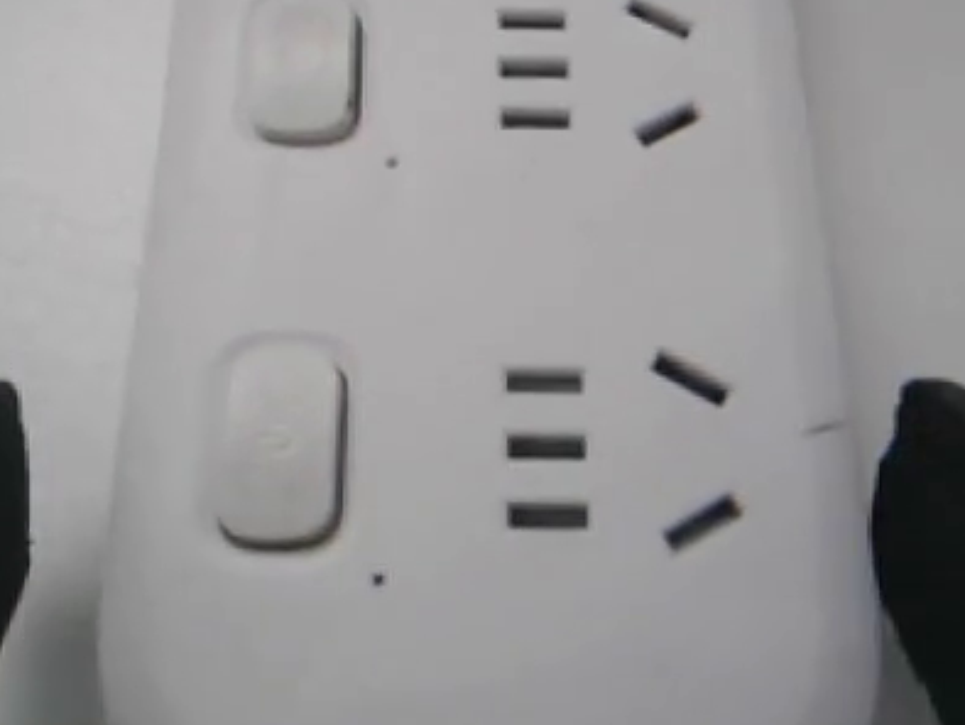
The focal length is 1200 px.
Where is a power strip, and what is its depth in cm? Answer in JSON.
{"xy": [491, 515], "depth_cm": 11.1}
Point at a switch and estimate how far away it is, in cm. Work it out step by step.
Location: (285, 424)
Endpoints: (280, 341), (280, 547)
Size in the image = 547 - 341 = 206 px
True size ~ 1.9 cm
Distance from the camera = focal length * true size / size in the image = 1200 * 1.9 / 206 = 11.1 cm
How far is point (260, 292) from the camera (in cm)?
12.0
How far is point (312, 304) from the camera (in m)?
0.119
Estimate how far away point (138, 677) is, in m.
0.105
